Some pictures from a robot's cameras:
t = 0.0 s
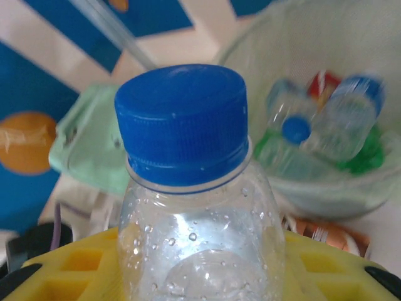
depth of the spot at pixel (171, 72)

70 millimetres.

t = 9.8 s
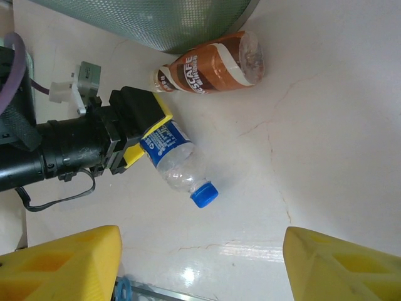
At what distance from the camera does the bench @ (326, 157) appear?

254 millimetres.

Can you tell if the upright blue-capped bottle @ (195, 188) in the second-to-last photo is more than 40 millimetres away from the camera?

Yes.

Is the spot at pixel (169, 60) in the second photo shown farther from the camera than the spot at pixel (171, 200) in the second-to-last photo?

Yes.

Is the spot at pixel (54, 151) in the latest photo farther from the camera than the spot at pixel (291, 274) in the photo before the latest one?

Yes.

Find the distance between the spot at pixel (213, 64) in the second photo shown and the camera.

256 millimetres.

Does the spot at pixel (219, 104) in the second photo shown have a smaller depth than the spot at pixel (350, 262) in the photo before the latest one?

No.

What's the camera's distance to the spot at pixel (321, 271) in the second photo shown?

67 millimetres.

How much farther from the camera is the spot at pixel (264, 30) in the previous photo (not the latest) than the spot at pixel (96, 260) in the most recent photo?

273 millimetres.

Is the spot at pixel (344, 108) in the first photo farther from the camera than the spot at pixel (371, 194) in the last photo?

Yes.

